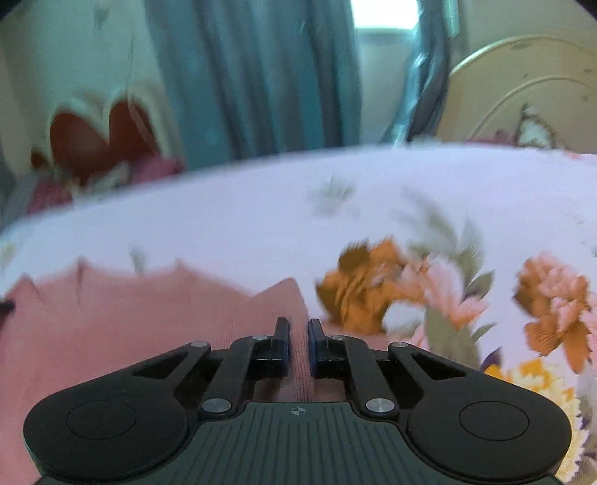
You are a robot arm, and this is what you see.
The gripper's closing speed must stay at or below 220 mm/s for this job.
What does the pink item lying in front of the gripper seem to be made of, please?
Soft knitted fabric
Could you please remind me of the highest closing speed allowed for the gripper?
The highest closing speed allowed is 220 mm/s.
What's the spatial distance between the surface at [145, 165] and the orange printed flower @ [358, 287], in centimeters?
Roughly 141.0 centimeters in a straight line.
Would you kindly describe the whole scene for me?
A black two-jawed gripper is at the bottom of the view, over a pink garment spread on a pale surface with a floral print. The background is blurry, with hanging blue-grey fabric, a bright window, a cream rounded panel on the right and a brown heart-like shape on the left.
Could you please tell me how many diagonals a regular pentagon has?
A regular pentagon has five diagonals.
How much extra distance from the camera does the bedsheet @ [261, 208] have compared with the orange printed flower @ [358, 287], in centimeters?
The gap is 8.7 centimeters.
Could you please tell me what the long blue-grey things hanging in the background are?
Curtains
